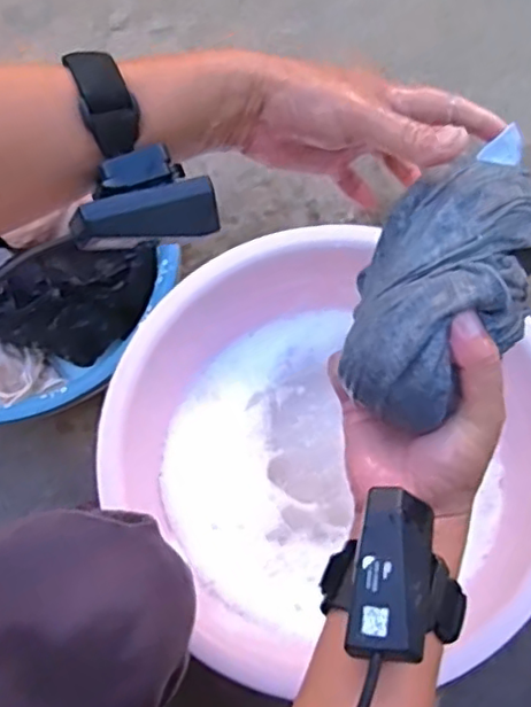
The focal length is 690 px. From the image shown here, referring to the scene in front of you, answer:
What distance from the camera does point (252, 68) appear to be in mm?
359

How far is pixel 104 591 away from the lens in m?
0.377

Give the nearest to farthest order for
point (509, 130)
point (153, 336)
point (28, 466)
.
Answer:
point (509, 130), point (153, 336), point (28, 466)

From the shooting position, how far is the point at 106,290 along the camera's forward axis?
0.832 m

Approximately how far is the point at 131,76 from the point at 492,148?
19.9 centimetres

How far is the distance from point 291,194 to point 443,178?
637 mm

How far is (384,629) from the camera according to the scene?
28.6 cm

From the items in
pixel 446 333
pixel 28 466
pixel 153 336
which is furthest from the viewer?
pixel 28 466

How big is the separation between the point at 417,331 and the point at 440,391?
3.2 centimetres

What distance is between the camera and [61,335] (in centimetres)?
84.7

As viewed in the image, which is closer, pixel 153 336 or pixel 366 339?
pixel 366 339

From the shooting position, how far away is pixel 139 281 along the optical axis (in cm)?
83.7

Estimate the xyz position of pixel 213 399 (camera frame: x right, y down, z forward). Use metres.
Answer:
(-0.057, 0.052, 0.794)

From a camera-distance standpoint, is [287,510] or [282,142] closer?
[282,142]

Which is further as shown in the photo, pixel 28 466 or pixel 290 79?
pixel 28 466

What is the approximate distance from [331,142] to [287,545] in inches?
18.79

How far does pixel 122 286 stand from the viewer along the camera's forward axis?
0.835 metres

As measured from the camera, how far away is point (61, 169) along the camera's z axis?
0.345 m

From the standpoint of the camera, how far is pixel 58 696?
1.181 feet

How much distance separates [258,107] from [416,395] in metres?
0.176

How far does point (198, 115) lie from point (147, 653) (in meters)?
0.285

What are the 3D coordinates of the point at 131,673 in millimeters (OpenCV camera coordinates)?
(-68, 165, 369)

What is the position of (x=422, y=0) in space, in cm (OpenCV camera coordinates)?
(26.7, -59.9, 113.0)
